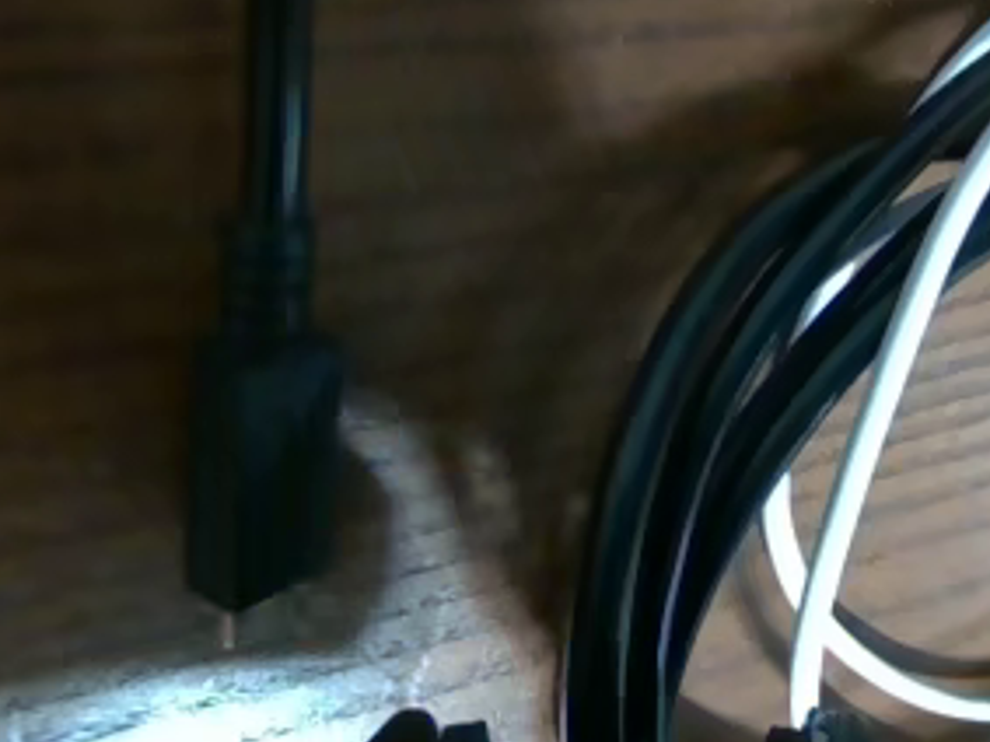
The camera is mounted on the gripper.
**Question:** depth of the small black plug at column 267, row 362
**Answer:** Around 86mm.

**Question:** The small black plug at column 267, row 362 — how long is it?
**Answer:** Around 29mm.

**Question:** Hey, how wide's the small black plug at column 267, row 362?
**Answer:** Around 11mm.

